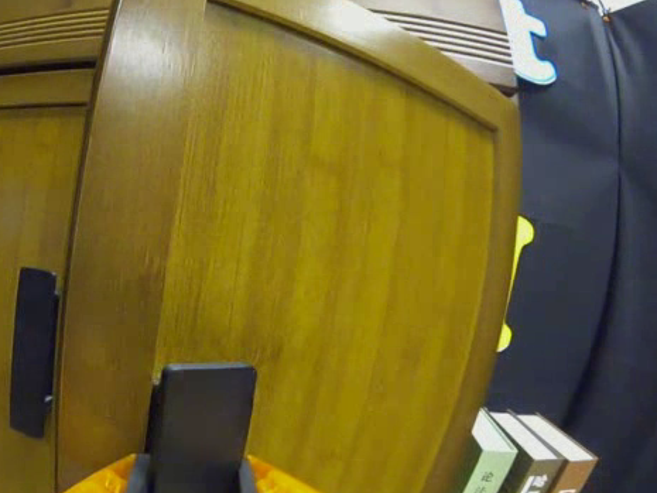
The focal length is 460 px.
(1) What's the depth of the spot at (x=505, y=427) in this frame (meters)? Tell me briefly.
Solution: I'd say 0.483 metres.
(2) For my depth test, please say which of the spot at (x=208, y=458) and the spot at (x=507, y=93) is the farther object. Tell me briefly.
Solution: The spot at (x=507, y=93).
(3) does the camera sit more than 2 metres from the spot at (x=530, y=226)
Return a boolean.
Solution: False
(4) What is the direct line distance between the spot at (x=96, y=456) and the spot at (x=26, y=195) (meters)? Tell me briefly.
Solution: About 0.267 metres apart.
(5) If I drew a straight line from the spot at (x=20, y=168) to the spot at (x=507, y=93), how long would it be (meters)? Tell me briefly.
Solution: They're about 0.386 metres apart.
